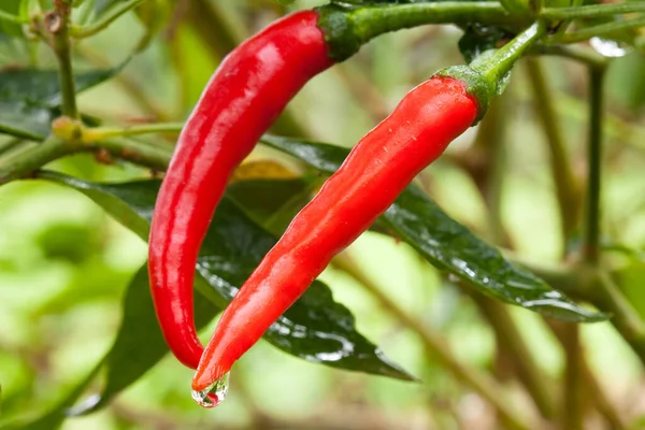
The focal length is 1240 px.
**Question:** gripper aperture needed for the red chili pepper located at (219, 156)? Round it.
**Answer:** 1 cm

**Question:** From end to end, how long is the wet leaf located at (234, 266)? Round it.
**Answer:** 8 cm

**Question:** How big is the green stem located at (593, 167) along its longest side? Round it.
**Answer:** 4 cm

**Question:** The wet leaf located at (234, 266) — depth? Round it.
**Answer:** 22 cm

